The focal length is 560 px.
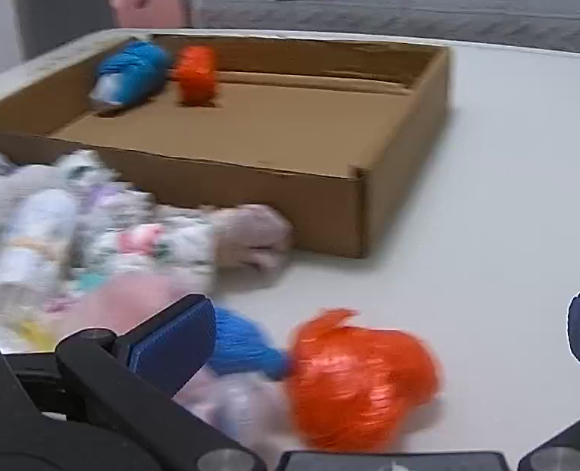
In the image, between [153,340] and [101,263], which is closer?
[153,340]

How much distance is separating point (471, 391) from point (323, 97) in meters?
0.315

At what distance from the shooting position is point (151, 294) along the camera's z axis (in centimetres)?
18.7

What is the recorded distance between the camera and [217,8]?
1.405 meters

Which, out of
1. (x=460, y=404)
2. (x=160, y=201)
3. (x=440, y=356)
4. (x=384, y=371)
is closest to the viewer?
(x=384, y=371)

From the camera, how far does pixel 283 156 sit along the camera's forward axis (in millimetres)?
375

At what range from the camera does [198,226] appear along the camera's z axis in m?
0.253

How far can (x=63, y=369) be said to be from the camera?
8.5 cm

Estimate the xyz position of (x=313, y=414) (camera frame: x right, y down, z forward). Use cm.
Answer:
(0.6, 5.5, 16.6)

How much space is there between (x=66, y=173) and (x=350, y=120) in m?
0.217

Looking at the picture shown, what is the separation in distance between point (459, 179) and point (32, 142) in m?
0.276

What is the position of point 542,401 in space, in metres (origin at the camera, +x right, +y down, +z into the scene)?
(0.091, 0.065, 0.190)

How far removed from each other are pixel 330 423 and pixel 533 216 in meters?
0.189

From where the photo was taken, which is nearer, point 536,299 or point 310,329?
point 310,329

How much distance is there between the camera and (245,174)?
0.270 metres

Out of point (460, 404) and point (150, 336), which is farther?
point (460, 404)

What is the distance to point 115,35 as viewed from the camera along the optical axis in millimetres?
785

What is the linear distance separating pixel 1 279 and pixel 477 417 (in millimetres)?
203

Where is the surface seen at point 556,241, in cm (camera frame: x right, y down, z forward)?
(13.8, 0.5, 27.2)

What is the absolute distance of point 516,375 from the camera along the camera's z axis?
203mm

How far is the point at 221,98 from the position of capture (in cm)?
47.9

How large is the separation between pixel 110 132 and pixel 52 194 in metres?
0.176

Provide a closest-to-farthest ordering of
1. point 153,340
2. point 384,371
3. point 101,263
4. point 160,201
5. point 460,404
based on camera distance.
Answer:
point 153,340 < point 384,371 < point 460,404 < point 101,263 < point 160,201
